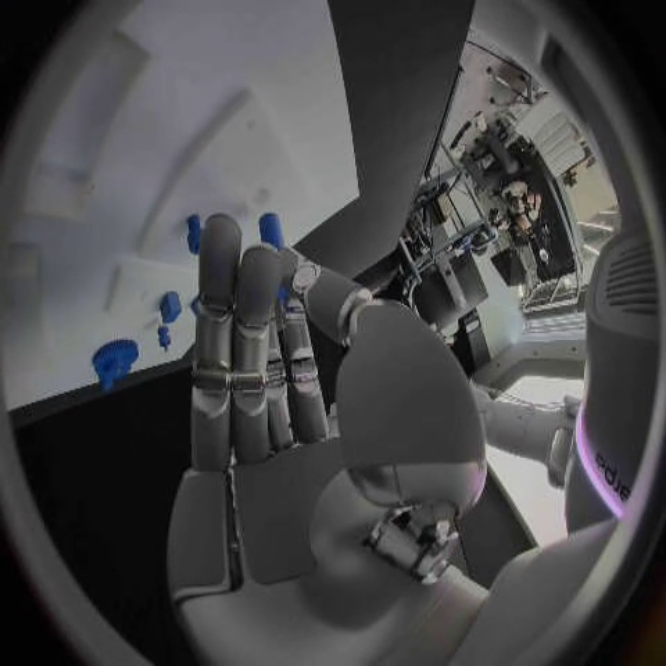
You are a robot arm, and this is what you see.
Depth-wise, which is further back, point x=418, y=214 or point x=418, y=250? point x=418, y=250
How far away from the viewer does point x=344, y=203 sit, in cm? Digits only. 20.4
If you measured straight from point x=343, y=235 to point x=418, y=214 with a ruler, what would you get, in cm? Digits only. 119.6
